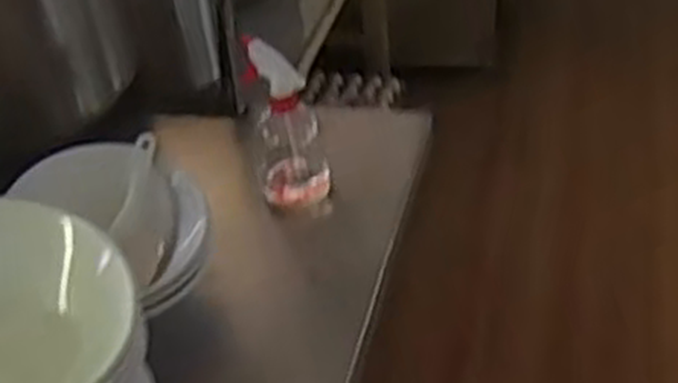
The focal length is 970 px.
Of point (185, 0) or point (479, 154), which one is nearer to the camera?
point (185, 0)

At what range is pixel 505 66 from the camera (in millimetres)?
2338

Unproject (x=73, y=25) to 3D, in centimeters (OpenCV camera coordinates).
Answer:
(-32.3, -20.2, 117.1)

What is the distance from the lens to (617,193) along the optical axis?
205.1 centimetres

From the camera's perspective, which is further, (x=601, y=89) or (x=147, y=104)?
(x=601, y=89)

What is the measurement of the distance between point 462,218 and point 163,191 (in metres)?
1.15

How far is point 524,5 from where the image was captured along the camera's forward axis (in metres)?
2.43

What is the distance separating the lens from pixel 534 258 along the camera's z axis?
1957 mm

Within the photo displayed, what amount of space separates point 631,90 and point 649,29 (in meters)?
0.21

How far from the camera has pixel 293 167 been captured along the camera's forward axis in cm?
112.8

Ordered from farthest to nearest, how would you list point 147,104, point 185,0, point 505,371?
point 505,371 → point 185,0 → point 147,104

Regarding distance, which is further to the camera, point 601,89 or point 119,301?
point 601,89

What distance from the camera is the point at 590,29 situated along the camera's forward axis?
2414 millimetres

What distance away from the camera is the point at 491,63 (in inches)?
92.27

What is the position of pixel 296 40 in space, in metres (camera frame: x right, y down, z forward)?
(-0.085, -0.298, 1.921)

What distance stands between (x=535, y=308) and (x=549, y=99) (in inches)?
24.83

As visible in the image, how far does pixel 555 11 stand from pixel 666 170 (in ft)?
1.89

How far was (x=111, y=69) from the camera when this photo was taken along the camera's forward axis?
4.079 ft

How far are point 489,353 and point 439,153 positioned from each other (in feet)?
1.99

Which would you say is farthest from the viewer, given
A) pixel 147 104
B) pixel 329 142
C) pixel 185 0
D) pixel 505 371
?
pixel 505 371

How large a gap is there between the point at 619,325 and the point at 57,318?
1.25 m

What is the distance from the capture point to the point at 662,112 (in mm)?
2196

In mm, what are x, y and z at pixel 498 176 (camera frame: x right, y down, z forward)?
(353, -33, 2165)
